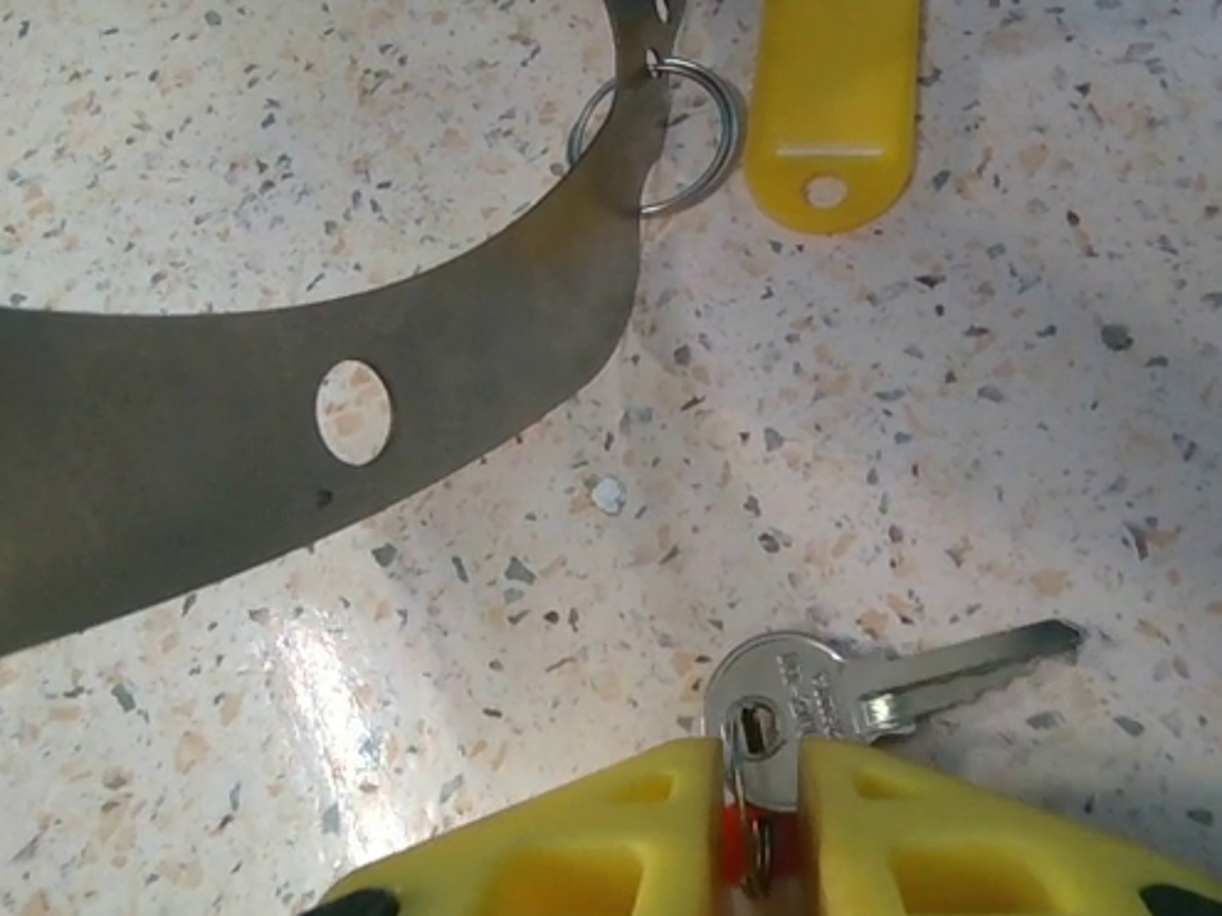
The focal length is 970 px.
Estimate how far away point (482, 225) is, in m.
0.135
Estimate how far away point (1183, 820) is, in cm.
9.2
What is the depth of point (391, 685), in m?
0.110
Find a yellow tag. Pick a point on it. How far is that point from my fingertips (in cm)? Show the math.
Where the fingertips would meet: at (761, 788), depth: about 9.3 cm
Yellow tag: at (833, 112), depth: about 12.5 cm
Forward = object depth - fingertip depth = 12.5 - 9.3 = 3.2 cm
Right of the fingertips: about 1.0 cm
Down from the fingertips: about -7.6 cm
Straight-line distance = sqrt(forward^2 + right^2 + down^2) = sqrt(3.2^2 + 1.0^2 + (-7.6)^2) = 8.3 cm
